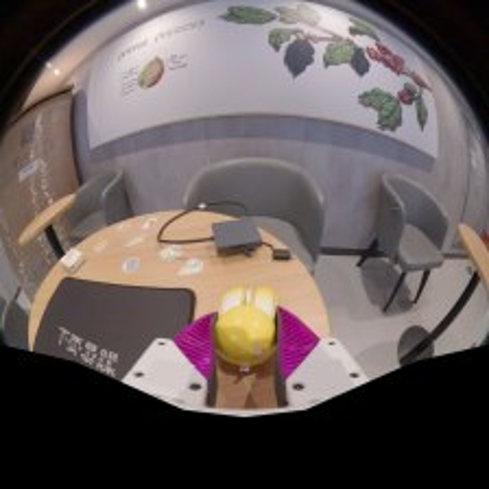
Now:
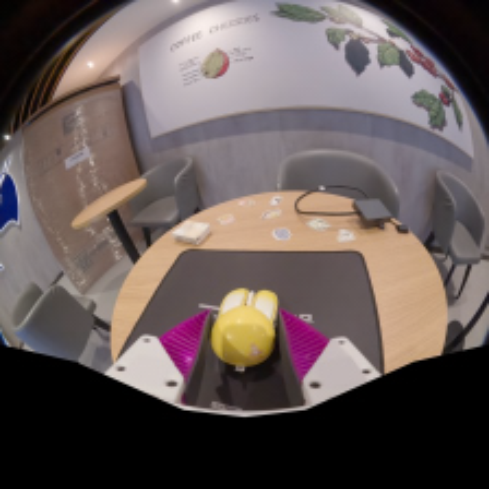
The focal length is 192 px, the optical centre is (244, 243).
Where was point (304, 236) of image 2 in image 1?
[148, 268]
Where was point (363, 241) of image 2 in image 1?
[211, 273]
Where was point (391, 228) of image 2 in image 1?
[267, 253]
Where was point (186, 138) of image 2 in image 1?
[119, 150]
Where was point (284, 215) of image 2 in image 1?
[146, 241]
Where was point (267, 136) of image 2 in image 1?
[192, 146]
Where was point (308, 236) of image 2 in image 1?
[152, 268]
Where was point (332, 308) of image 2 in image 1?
[135, 354]
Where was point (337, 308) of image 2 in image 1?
[139, 355]
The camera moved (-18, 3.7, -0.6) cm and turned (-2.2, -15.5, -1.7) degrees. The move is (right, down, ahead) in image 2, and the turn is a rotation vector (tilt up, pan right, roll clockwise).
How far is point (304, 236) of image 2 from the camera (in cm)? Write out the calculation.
Same point in image 1: (148, 268)
Lens distortion: too large to triangulate
Depth ~ 32.2 cm
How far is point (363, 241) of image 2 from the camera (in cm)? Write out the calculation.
Same point in image 1: (211, 273)
Lens distortion: too large to triangulate
Depth ~ 28.5 cm
